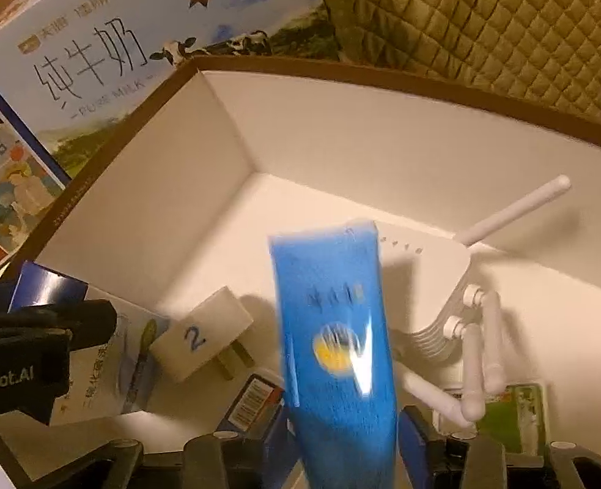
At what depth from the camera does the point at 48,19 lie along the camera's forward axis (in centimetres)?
28.1

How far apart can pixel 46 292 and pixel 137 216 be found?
11.9 centimetres

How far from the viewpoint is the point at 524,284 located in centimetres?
24.8

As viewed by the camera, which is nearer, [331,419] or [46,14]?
[331,419]

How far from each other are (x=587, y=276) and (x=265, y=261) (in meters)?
0.210

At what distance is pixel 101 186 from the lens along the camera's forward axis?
258mm

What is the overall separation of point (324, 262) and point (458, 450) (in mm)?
84

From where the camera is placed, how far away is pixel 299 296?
15.7 centimetres

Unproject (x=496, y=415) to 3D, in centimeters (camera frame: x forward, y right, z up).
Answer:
(18.5, 8.9, -7.6)

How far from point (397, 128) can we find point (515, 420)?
0.158m

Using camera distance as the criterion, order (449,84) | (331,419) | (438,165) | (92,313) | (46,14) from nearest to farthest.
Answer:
1. (331,419)
2. (92,313)
3. (449,84)
4. (438,165)
5. (46,14)

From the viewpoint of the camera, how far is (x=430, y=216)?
0.282 m

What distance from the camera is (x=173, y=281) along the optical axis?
331 mm

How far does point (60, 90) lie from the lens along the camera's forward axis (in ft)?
1.088

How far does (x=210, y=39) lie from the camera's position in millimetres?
331

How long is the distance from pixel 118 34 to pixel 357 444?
0.328 m

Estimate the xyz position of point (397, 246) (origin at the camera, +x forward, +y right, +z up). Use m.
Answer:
(0.238, 0.051, -0.001)

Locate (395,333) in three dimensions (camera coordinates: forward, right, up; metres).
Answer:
(0.213, 0.045, -0.042)

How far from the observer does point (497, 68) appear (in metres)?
0.528

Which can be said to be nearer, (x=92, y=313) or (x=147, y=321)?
(x=92, y=313)

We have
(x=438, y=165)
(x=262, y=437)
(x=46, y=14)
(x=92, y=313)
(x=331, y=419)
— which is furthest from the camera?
(x=46, y=14)

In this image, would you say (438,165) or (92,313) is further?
(438,165)

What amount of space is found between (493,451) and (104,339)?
0.500ft
